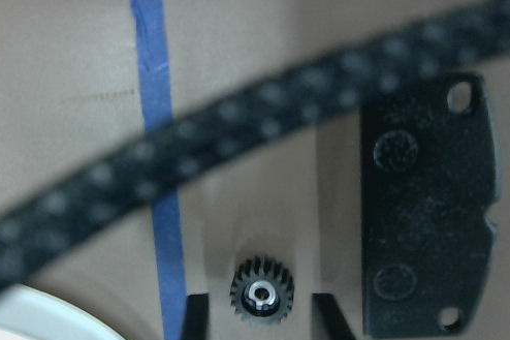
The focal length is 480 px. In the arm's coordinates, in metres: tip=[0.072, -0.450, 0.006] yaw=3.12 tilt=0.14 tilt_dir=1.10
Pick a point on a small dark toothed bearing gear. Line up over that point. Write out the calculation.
Small dark toothed bearing gear: at (262, 285)
Going straight down, the gripper lands at: (259, 312)
Offset right in the picture: about 0.002 m
Offset up in the picture: about 0.010 m
Picture right, in the arm's axes = (cos(yaw), sin(yaw)) = (cos(3.12), sin(3.12)) = (-1.000, 0.022)
Picture up, in the arm's axes = (-sin(yaw), cos(yaw)) = (-0.022, -1.000)
Move = offset right * picture right + offset up * picture up = 0.002 * (-1.000, 0.022) + 0.010 * (-0.022, -1.000) = (-0.002, -0.010) m
New position = tip + move = (0.072, -0.450) + (-0.002, -0.010) = (0.070, -0.460) m
Distance to move = sqrt((-0.002)^2 + (-0.010)^2) = 0.010 m
Already lined up (within 0.02 m)? 0.010 < 0.02, so yes
